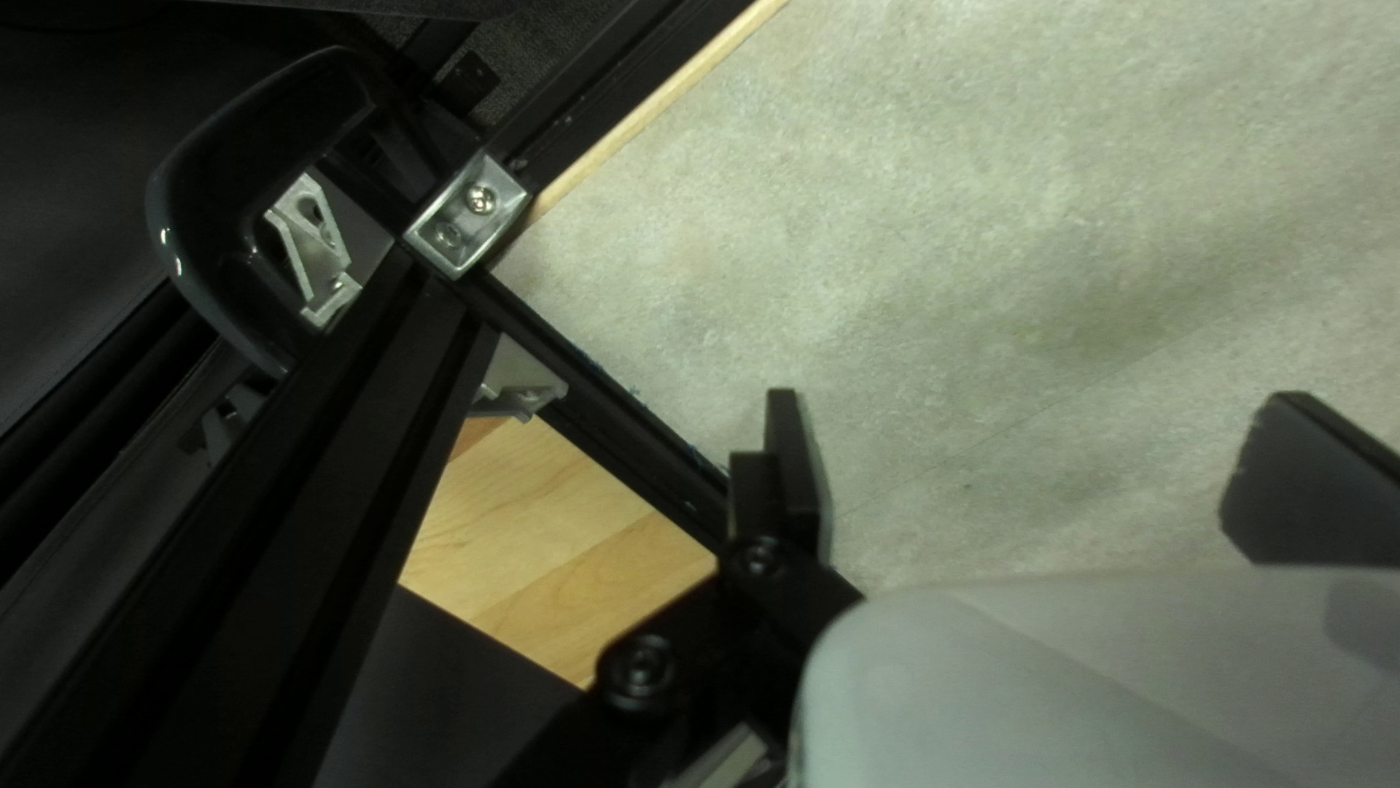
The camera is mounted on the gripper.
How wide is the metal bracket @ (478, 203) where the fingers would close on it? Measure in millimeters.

Measured across, the metal bracket @ (478, 203) comes to 21 millimetres.

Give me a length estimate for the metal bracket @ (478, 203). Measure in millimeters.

In the real world, the longest dimension of the metal bracket @ (478, 203) is about 34 millimetres.

